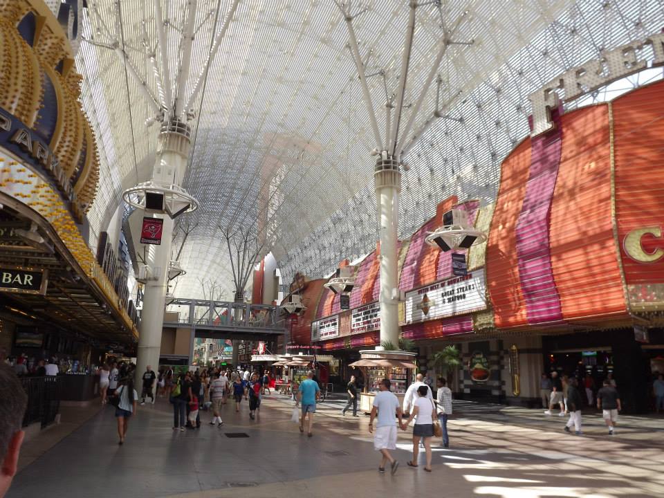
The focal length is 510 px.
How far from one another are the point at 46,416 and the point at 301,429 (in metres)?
6.76

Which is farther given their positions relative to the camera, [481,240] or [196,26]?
[196,26]

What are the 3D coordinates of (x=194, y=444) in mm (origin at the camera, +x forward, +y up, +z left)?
(11938, -4581, 3219)

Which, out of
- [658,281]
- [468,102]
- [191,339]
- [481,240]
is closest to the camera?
[658,281]

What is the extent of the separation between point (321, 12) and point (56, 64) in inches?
1010

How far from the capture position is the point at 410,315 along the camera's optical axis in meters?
28.3

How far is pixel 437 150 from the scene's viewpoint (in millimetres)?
36562

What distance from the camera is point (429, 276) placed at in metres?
26.6

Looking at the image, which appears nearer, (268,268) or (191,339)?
(191,339)

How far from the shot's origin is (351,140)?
44750mm

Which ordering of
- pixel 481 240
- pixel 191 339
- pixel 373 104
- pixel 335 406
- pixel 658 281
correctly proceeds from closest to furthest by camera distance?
pixel 658 281, pixel 481 240, pixel 335 406, pixel 373 104, pixel 191 339

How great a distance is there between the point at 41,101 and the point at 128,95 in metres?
27.3

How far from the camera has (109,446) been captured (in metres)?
11.2

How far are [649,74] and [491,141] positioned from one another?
12.9m

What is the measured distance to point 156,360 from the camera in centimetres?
2488

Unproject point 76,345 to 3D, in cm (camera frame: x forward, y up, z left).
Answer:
(3934, -746, 1975)

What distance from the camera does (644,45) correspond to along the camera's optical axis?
1747cm

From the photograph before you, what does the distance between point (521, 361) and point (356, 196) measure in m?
27.7

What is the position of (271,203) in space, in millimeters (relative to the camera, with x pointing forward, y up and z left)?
(68938, 6134, 8194)

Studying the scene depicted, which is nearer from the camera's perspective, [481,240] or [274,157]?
[481,240]

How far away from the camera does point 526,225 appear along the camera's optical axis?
19562 millimetres

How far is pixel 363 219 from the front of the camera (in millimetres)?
49062

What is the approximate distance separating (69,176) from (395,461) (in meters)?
8.33
